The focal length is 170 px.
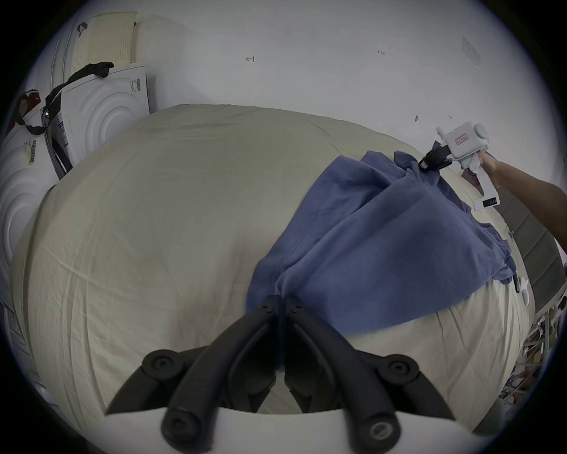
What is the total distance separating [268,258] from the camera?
14.3 cm

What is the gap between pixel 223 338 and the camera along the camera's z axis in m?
0.061

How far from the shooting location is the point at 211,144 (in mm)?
279

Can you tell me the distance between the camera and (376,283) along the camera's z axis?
0.137 metres

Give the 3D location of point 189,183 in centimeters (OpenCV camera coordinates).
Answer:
(-12.6, -5.9, 19.6)

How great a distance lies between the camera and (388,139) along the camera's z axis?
0.609 m

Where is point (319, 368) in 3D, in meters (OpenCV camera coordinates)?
(0.014, 0.056, 0.051)

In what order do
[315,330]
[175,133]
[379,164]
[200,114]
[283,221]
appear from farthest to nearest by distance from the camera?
[200,114], [175,133], [379,164], [283,221], [315,330]

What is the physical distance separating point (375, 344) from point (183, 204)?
0.238m

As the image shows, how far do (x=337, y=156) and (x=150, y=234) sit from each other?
34.2 centimetres

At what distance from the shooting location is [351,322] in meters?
0.115

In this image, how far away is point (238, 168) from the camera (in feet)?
0.756

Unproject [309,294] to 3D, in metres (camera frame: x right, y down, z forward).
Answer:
(0.020, 0.052, 0.124)

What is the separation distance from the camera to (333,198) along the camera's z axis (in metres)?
0.198

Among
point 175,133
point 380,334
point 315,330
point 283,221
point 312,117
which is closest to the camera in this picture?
point 315,330

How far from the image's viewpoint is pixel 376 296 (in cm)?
12.9

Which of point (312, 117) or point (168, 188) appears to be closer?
point (168, 188)

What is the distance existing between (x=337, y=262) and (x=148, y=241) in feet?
0.611

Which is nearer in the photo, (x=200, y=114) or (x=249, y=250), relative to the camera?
(x=249, y=250)

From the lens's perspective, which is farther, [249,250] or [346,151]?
[346,151]

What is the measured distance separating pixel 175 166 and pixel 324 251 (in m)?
0.252

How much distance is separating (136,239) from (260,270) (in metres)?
0.138

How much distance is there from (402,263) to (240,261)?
16.7cm
